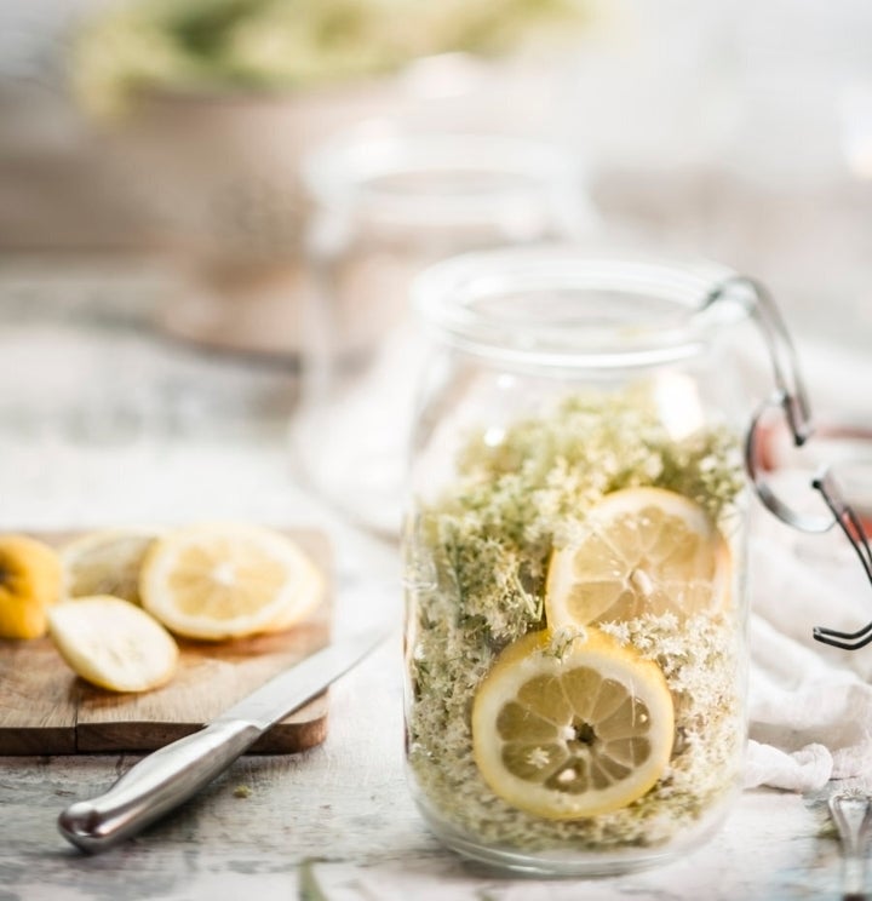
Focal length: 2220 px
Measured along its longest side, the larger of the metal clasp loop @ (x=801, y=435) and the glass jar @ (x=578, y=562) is the glass jar.
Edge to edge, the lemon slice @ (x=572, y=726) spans 2.3 inches.
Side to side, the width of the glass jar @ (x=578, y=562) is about 3.9 inches.
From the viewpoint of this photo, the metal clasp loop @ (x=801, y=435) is 28.3 inches away.
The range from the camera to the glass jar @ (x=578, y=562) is 25.3 inches.
